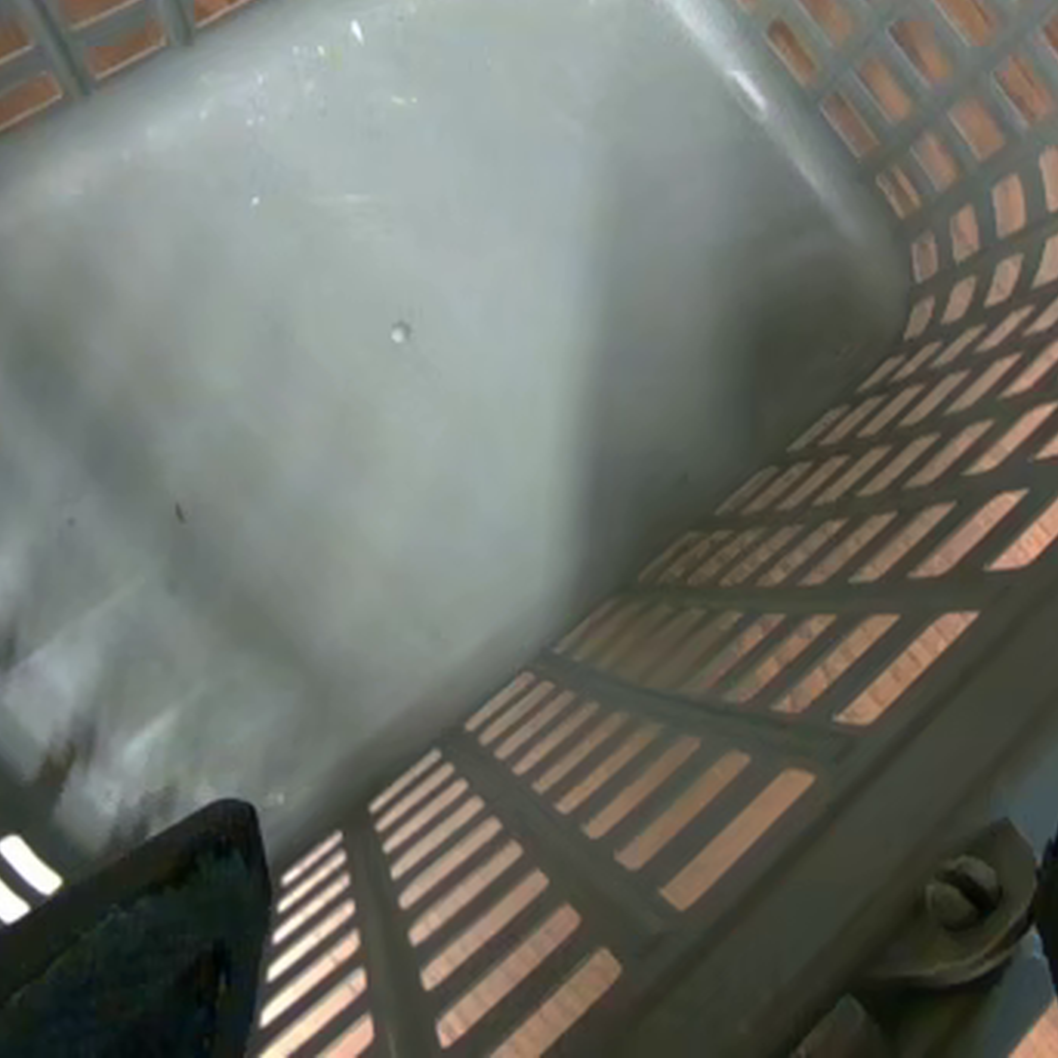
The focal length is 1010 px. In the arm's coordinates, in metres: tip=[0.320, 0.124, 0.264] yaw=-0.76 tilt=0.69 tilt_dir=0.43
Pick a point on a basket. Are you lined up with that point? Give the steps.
Basket: at (553, 424)
Spot straight below the gripper: (421, 736)
Gap right in the image ≈ 0.042 m
Gap up in the image ≈ 0.109 m
Image right, in the arm's axes = (cos(yaw), sin(yaw)) = (cos(-0.76), sin(-0.76)) = (0.725, -0.689)
Image up, in the arm's axes = (-sin(yaw), cos(yaw)) = (0.689, 0.725)
Move = gap right × image right + gap up × image up = 0.042 × (0.725, -0.689) + 0.109 × (0.689, 0.725) = (0.106, 0.050) m
Goal = tip + move = (0.320, 0.124) + (0.106, 0.050) = (0.426, 0.174) m
Distance to move = √(0.106² + 0.050²) = 0.117 m
Lined up (within 0.02 m)? 0.117 ≥ 0.02, so no
